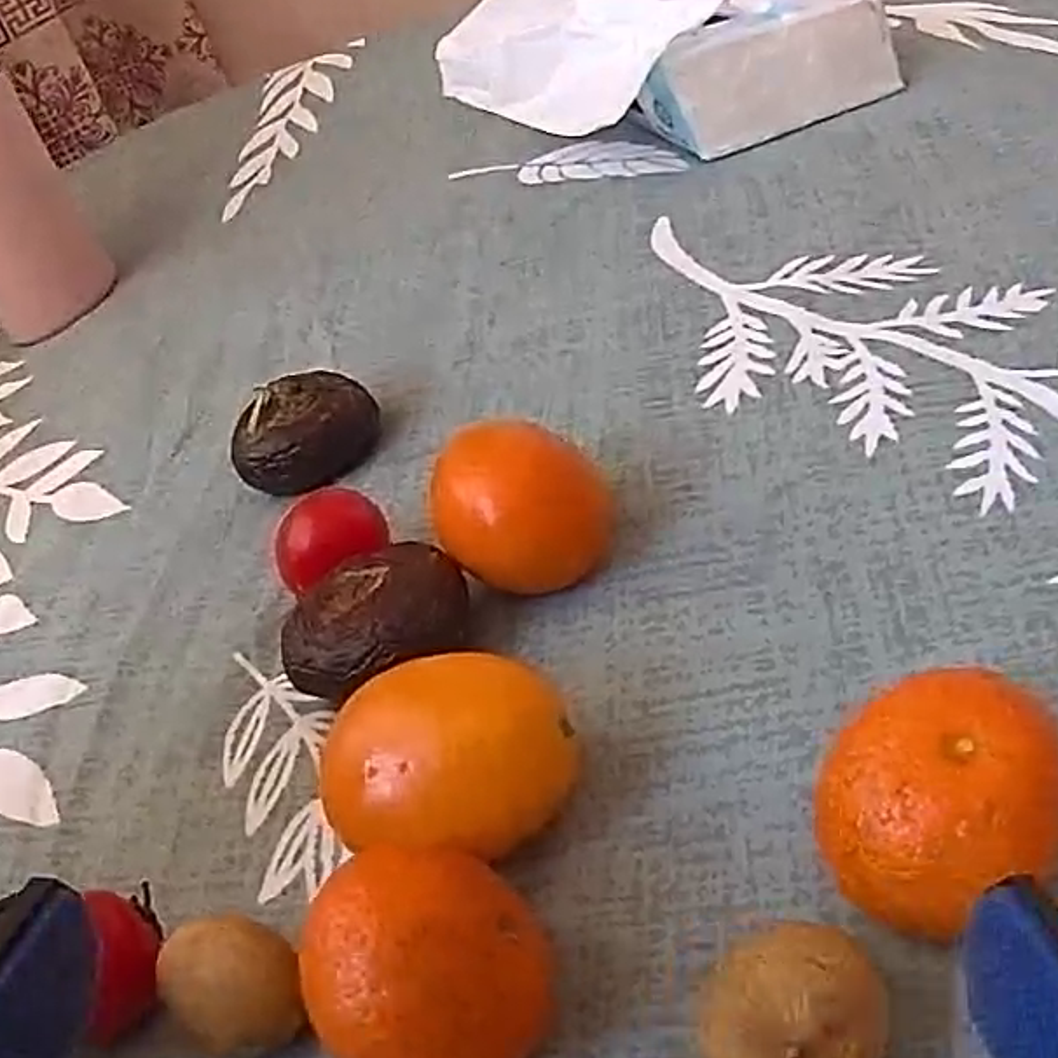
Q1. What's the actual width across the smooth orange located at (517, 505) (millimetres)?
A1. 41 millimetres.

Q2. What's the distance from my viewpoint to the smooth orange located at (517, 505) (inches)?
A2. 8.6 inches.

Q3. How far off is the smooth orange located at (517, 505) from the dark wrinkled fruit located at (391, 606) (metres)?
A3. 0.033 metres.

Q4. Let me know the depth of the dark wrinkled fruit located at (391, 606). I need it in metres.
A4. 0.213 metres.

